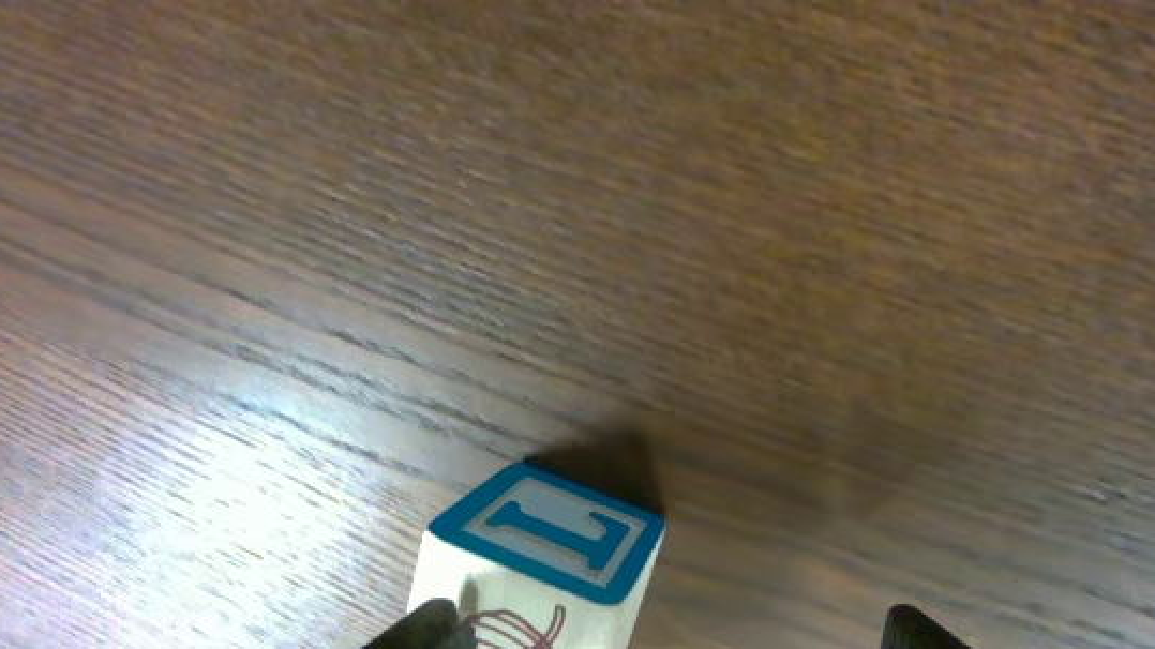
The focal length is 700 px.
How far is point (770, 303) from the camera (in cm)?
10.9
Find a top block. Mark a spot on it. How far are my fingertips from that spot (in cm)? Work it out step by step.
Where the fingertips would meet: at (667, 638), depth: about 9.5 cm
Top block: at (562, 534), depth: about 10.5 cm
Ahead = object depth - fingertip depth = 10.5 - 9.5 = 1.0 cm
Right of the fingertips: about -1.6 cm
Down from the fingertips: about -1.2 cm
Total distance = sqrt(ahead^2 + right^2 + down^2) = sqrt(1.0^2 + (-1.6)^2 + (-1.2)^2) = 2.2 cm
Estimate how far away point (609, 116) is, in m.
0.109
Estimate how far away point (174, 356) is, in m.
0.137
